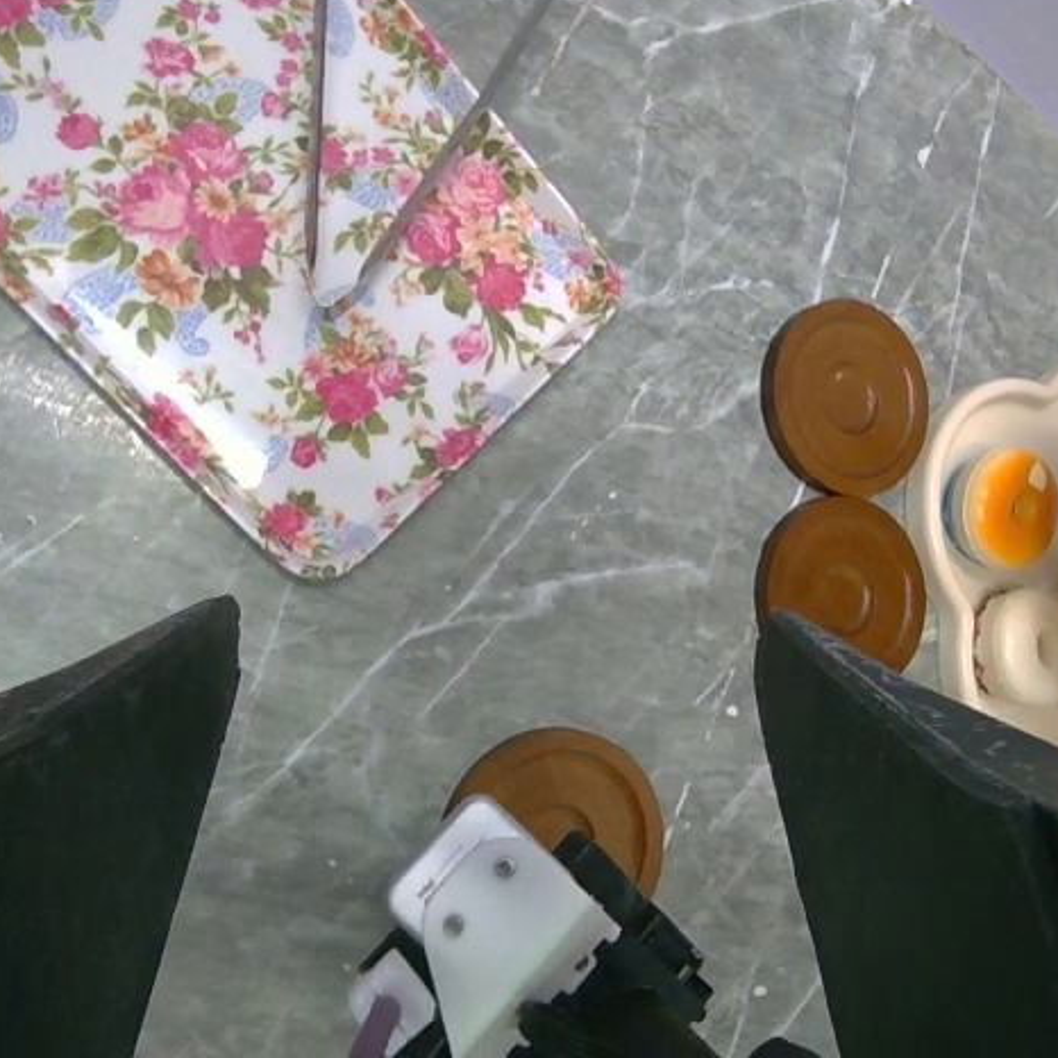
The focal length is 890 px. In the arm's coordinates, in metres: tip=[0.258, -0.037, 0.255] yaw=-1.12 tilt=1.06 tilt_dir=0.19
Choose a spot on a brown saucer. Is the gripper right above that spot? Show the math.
Brown saucer: at (561, 779)
Going straight down, the gripper lands at: (272, 621)
Offset right in the picture ≈ 0.131 m
Offset up in the picture ≈ -0.070 m
Picture right, in the arm's axes = (cos(yaw), sin(yaw)) = (cos(-1.12), sin(-1.12)) = (0.436, -0.900)
Picture up, in the arm's axes = (-sin(yaw), cos(yaw)) = (0.900, 0.436)
Move = offset right * picture right + offset up * picture up = 0.131 * (0.436, -0.900) + (-0.070) * (0.900, 0.436) = (-0.006, -0.148) m
Goal = tip + move = (0.258, -0.037) + (-0.006, -0.148) = (0.252, -0.185) m
Length of the move = sqrt((-0.006)^2 + (-0.148)^2) = 0.148 m
Lined up (within 0.02 m)? 0.148 >= 0.02, so no
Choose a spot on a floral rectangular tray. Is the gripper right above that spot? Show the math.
Floral rectangular tray: at (96, 126)
Going straight down, the gripper lands at: (272, 621)
Offset right in the picture ≈ -0.079 m
Offset up in the picture ≈ 0.196 m
Picture right, in the arm's axes = (cos(yaw), sin(yaw)) = (cos(-1.12), sin(-1.12)) = (0.436, -0.900)
Picture up, in the arm's axes = (-sin(yaw), cos(yaw)) = (0.900, 0.436)
Move = offset right * picture right + offset up * picture up = -0.079 * (0.436, -0.900) + 0.196 * (0.900, 0.436) = (0.142, 0.157) m
Goal = tip + move = (0.258, -0.037) + (0.142, 0.157) = (0.400, 0.120) m
Length of the move = sqrt(0.142^2 + 0.157^2) = 0.212 m
Lined up (within 0.02 m)? 0.212 >= 0.02, so no
